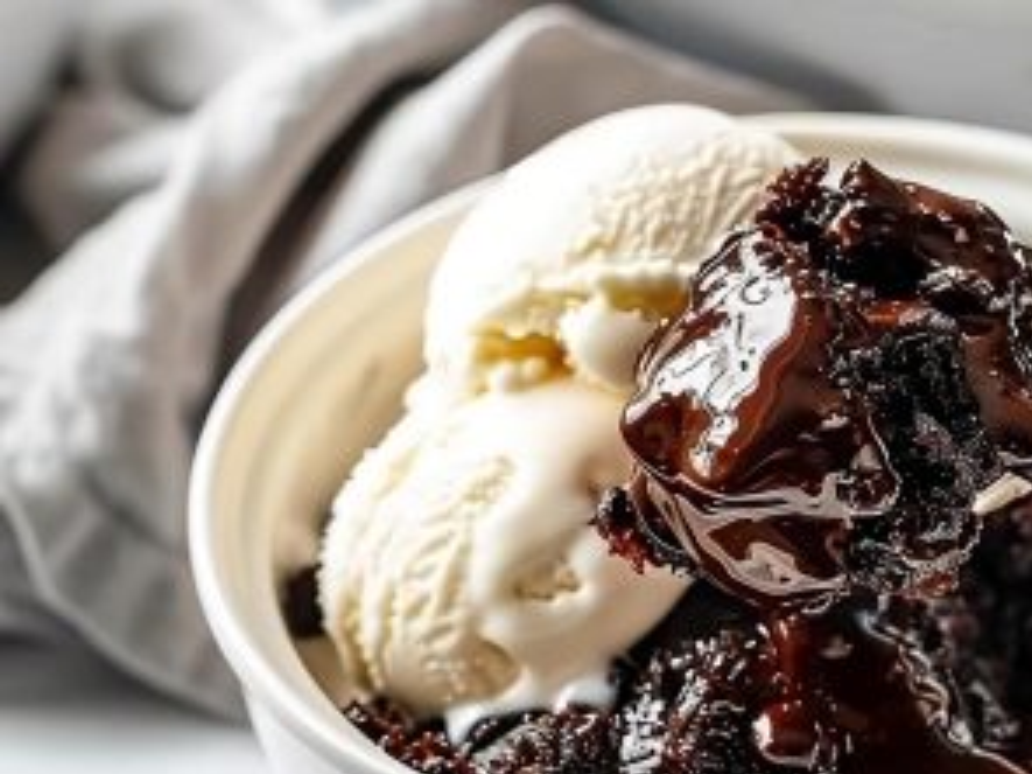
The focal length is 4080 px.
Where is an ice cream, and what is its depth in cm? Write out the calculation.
Position in the image: (529, 422)
Endpoints: (411, 709), (662, 106)
Size in pixels = √((662 - 411)² + (709 - 106)²) = 653 px
True size ≈ 7.6 cm
Depth = focal length × true size / size in pixels = 4080 × 7.6 / 653 = 47.5 cm
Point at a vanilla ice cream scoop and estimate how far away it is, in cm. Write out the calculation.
Position in the image: (592, 246)
Endpoints: (432, 369), (750, 127)
Size in pixels = √((750 - 432)² + (369 - 127)²) = 400 px
True size ≈ 4.7 cm
Depth = focal length × true size / size in pixels = 4080 × 4.7 / 400 = 47.9 cm
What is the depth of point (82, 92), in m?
0.593
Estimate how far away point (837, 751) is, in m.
0.456
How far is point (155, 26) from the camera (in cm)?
59.2
